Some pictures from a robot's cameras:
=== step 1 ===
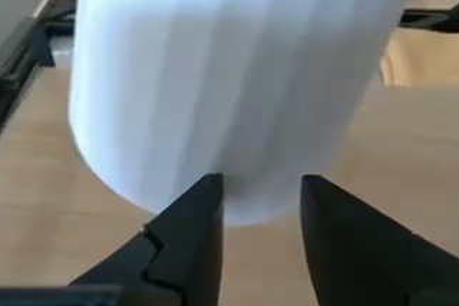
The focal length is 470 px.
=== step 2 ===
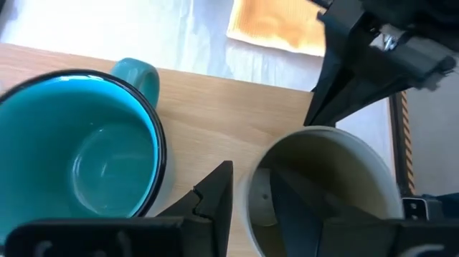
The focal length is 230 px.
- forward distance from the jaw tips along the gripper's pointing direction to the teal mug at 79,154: 0.086m.
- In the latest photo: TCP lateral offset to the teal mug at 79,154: Left 0.145m.
